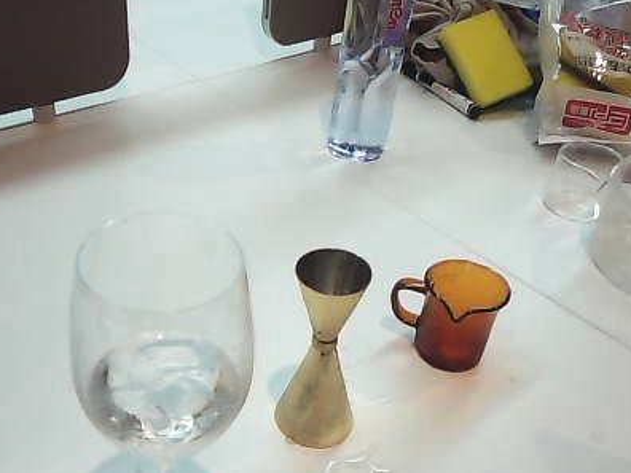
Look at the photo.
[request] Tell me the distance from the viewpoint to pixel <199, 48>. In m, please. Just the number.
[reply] 0.973
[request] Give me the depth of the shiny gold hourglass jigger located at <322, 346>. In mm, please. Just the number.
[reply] 428
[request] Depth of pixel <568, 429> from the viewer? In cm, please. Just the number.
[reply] 49.4
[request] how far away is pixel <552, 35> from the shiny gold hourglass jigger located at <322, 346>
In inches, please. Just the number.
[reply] 21.7
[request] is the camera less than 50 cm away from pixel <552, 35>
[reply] no
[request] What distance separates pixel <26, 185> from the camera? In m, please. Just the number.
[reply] 0.666
